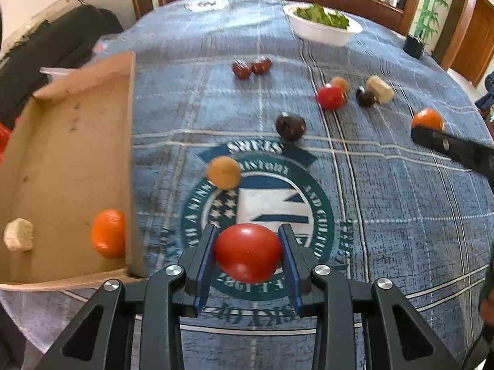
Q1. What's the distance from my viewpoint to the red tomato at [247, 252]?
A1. approximately 0.095 m

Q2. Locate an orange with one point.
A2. [109, 238]

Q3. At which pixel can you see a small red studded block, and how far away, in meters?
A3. can't see any small red studded block

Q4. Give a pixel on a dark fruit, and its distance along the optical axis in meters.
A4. [290, 126], 0.182 m

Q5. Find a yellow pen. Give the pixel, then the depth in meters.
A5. not in this picture

